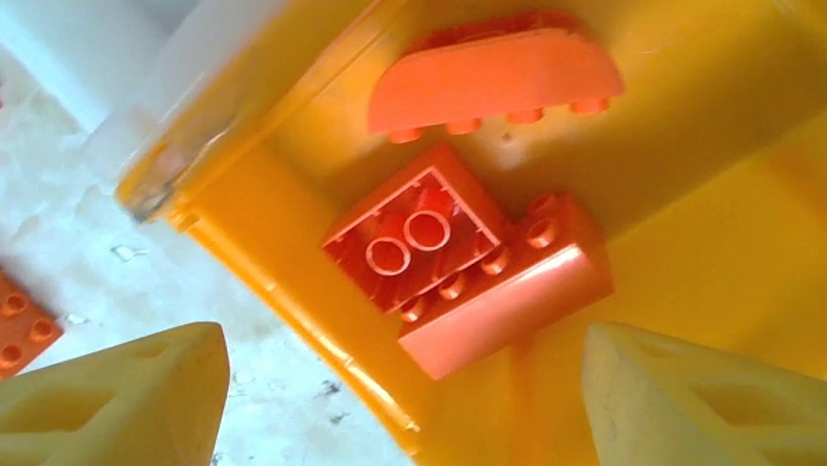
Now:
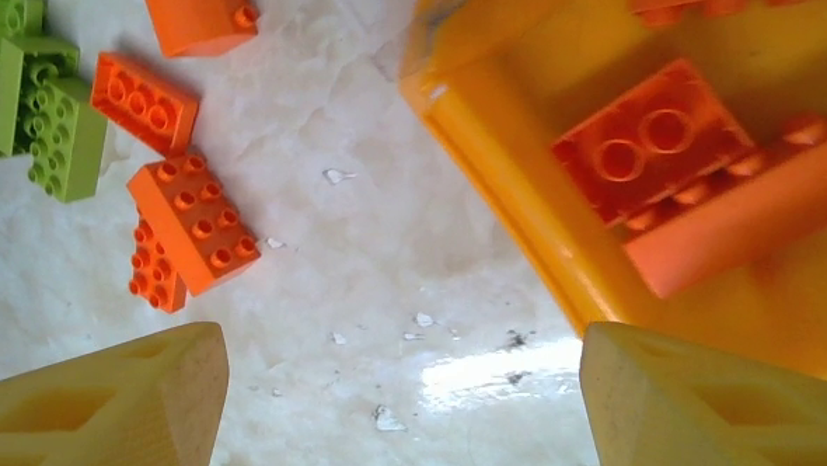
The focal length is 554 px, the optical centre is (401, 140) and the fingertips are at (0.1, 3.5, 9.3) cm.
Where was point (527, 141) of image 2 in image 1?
[297, 243]
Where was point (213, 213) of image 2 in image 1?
out of view
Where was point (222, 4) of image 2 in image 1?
out of view
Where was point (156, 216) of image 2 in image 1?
out of view
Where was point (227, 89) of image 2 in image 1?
out of view
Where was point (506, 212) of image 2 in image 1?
[286, 314]
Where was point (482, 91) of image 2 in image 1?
[245, 201]
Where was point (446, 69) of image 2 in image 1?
[197, 193]
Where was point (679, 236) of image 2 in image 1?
[444, 329]
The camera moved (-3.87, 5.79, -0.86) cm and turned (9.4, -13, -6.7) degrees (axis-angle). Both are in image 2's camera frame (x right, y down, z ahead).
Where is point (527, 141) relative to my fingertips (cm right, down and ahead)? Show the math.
Match in image 1: (297, 243)
Lens distortion: small
With the camera's turn undone = (297, 243) rotated by (-9.4, 13, 6.7) degrees = (405, 332)
Disparity in y = 332 − 141 = 191 px
Pixels from centre = 332 − 140 = 192 px
Depth = (focal length × move down − pixels from centre × move ahead) / disparity = (554 × 5.79 − 192 × (-0.86)) / 191 = (3207.66 − (-165.12)) / 191 = 3372.78 / 191 = 17.7 cm
Right of the camera = (x − centre x) × depth / focal length = (527 − 401) × 17.7 / 554 = 4.0 cm
Down from the camera = (y − centre y) × depth / focal length = (141 − 140) × 17.7 / 554 = 0.0 cm
Offset = (right, down, depth) − fingertips = (4.0, 0.0, 17.7) − (0.1, 3.5, 9.3) = (3.9, -3.5, 8.4) cm
Between the fingers? no
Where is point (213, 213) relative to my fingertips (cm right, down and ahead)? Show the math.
Match in image 1: out of view, so can't triangulate
Depth by eye ≈ 26.5 cm
Right of the camera = (x − centre x) × depth / focal length = (213 − 401) × 26.5 / 554 = -9.0 cm
Down from the camera = (y − centre y) × depth / focal length = (213 − 140) × 26.5 / 554 = 3.5 cm
Offset = (right, down, depth) − fingertips = (-9.0, 3.5, 26.5) − (0.1, 3.5, 9.3) = (-9.1, 0.0, 17.2) cm
Between the fingers? no
